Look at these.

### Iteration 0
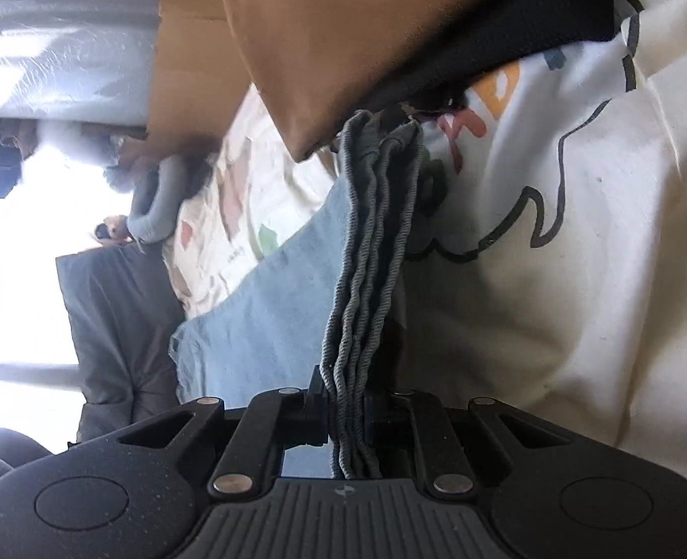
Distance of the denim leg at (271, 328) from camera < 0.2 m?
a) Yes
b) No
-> b)
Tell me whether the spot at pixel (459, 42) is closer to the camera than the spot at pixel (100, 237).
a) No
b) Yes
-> b)
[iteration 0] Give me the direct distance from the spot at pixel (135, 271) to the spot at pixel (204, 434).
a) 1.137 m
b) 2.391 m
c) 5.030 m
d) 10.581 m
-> a)

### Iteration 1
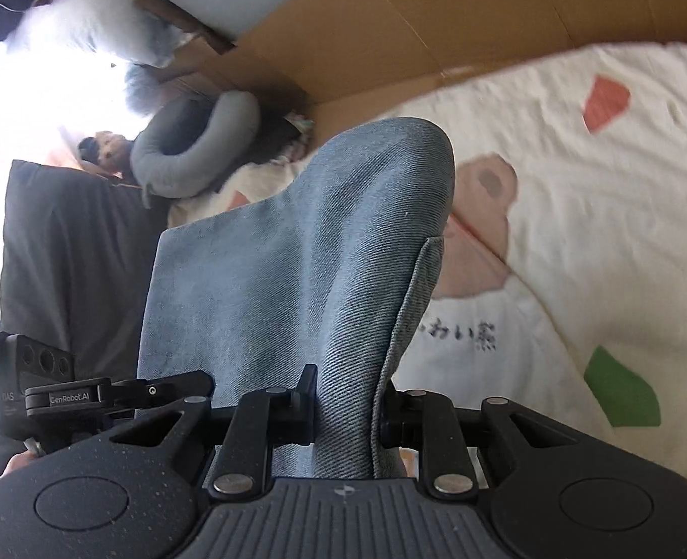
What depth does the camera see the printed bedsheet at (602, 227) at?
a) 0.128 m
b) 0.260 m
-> b)
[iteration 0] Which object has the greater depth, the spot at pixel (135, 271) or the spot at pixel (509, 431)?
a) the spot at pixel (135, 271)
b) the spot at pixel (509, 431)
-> a)
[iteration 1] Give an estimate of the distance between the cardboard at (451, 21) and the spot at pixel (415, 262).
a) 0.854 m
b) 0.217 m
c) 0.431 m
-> c)
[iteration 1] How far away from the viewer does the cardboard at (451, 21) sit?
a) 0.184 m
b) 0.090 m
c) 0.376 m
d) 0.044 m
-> c)
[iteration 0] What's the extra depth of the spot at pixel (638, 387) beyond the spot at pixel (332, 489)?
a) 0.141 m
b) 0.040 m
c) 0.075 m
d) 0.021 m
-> d)
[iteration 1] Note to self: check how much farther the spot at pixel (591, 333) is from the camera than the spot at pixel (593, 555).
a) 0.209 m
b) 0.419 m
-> a)
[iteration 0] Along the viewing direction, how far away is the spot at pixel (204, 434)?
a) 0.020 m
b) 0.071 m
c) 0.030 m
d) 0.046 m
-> b)
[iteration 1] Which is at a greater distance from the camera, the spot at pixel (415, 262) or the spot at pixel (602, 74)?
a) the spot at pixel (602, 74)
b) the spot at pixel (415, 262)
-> a)
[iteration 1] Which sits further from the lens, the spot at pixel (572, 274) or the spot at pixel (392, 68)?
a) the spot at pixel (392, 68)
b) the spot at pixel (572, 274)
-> a)
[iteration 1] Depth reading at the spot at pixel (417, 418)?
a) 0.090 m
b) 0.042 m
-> a)
